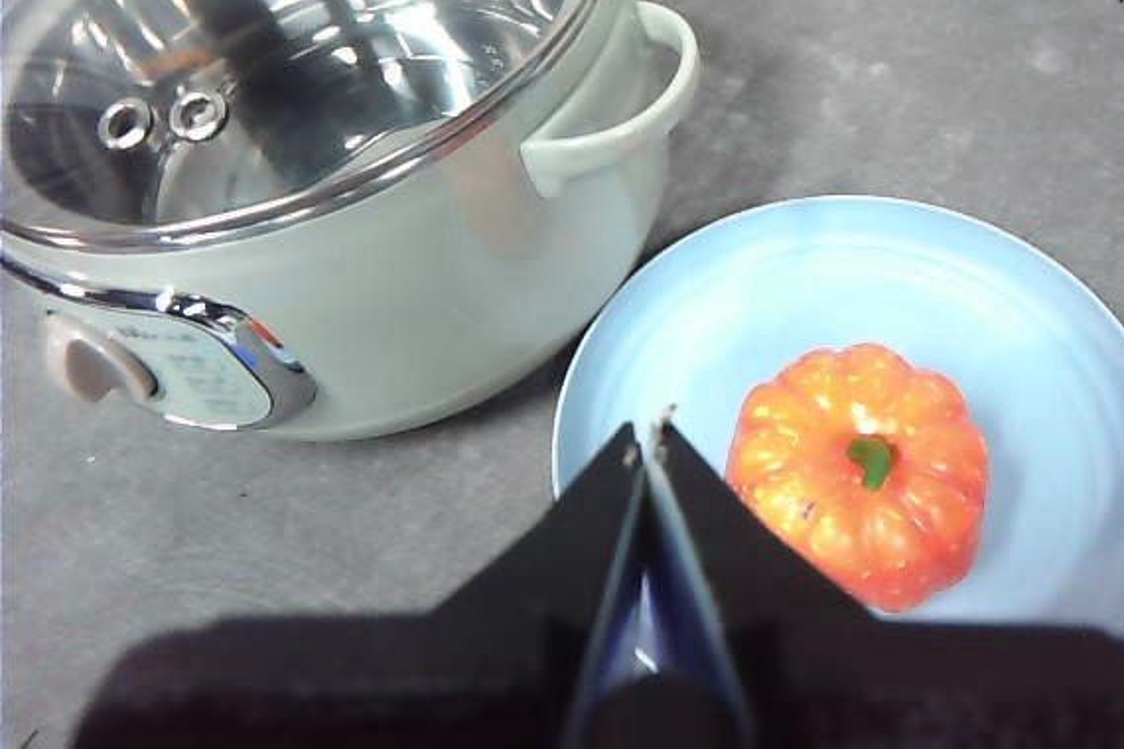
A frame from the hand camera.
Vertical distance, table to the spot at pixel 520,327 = 5 cm
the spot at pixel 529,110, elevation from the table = 13 cm
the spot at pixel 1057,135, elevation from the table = 0 cm
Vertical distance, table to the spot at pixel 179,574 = 0 cm
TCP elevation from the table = 18 cm
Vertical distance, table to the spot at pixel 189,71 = 9 cm
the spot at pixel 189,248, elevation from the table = 13 cm
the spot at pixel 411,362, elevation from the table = 7 cm
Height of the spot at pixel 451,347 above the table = 6 cm
